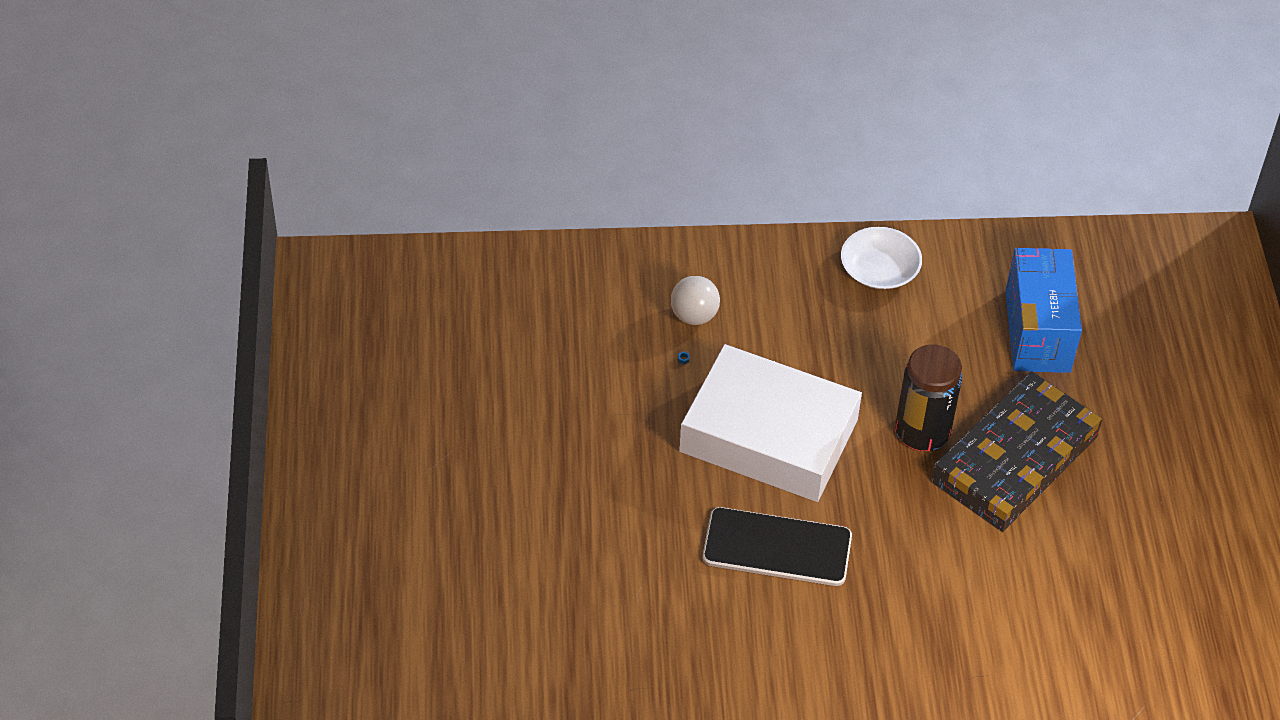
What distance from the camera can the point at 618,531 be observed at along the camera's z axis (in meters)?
2.622

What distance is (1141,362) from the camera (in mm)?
2785

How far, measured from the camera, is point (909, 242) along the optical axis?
2867 mm

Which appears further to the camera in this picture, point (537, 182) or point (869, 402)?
point (537, 182)

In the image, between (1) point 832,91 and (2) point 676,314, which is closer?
(2) point 676,314

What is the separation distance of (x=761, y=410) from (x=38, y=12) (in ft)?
7.142

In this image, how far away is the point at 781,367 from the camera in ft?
8.863

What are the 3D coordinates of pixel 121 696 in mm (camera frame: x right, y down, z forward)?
(-743, 482, 3471)

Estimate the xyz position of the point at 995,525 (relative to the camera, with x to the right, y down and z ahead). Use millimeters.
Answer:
(386, 180, 2633)

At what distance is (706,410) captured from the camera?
2661 millimetres

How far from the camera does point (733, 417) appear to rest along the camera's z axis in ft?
8.715

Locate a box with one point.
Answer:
[1043, 310]

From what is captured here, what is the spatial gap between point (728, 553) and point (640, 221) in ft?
5.022

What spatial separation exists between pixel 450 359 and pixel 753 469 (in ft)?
1.238

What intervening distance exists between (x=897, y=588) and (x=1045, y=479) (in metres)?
0.212

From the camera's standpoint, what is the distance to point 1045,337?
2.723 m

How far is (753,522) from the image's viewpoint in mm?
2623

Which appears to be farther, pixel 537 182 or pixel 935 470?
pixel 537 182
